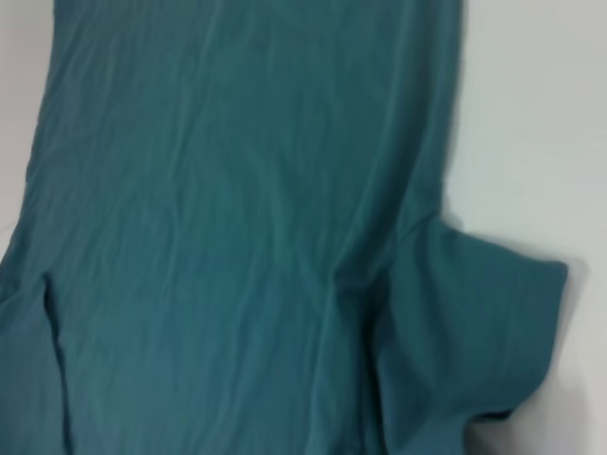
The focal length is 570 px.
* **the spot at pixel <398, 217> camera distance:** 329 mm
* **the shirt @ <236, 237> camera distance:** 407 mm
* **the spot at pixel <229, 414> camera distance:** 359 mm
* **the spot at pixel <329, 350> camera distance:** 327 mm
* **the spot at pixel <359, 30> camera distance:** 397 mm
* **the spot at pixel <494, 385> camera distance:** 269 mm
